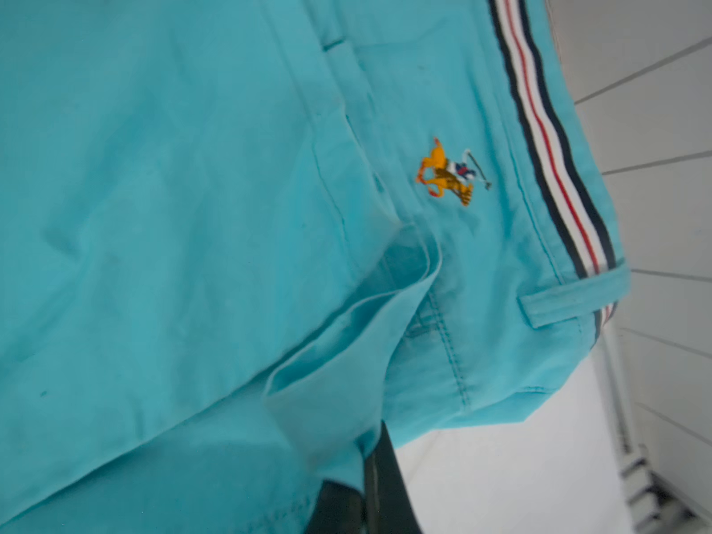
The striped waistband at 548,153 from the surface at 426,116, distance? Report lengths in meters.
0.058 m
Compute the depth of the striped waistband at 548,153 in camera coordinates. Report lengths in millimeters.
132 mm
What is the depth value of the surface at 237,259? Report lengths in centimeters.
13.1 cm
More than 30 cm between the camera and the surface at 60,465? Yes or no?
no
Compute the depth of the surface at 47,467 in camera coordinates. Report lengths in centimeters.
12.3 cm
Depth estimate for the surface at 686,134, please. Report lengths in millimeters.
195 mm
